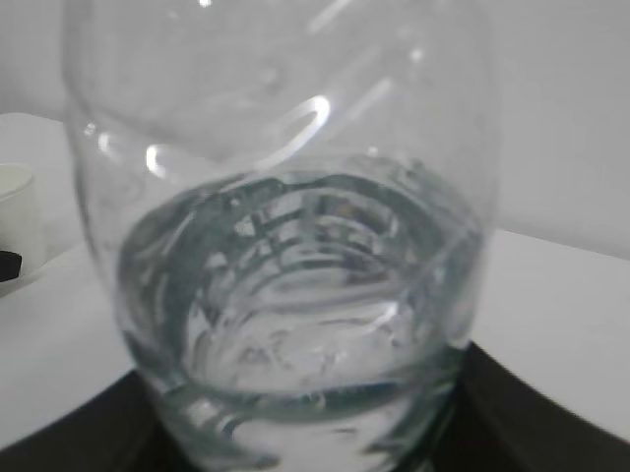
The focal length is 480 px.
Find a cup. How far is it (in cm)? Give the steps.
Location: (21, 218)
Edges: (10, 163), (26, 275)
Apparent span = √((26 - 10)² + (275 - 163)²) = 113 px
Real span ≈ 10.3 cm
Depth = focal length · real span / apparent span = 480 · 10.3 / 113 = 43.8 cm
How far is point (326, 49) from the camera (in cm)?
42.0
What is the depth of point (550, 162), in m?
0.465
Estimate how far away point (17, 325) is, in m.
0.392
